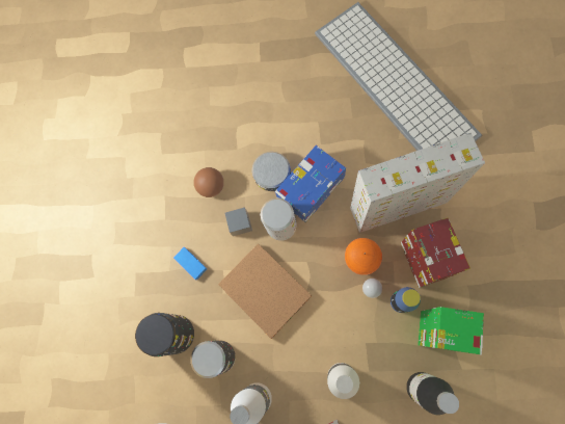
The bottle @ (405, 299) lies at roughly 96.1 cm from the camera.
Along the camera's viewing axis, the can @ (278, 218) is 102.0 cm out.
From the viewpoint of this photo, the box @ (311, 183) is 108.6 cm away.
The depth of the spot at pixel (246, 171) is 117.5 cm.
From the viewpoint of this photo, the spot at pixel (241, 135) is 119.6 cm away.
The range from the camera to the spot at pixel (283, 232) is 104.3 cm.
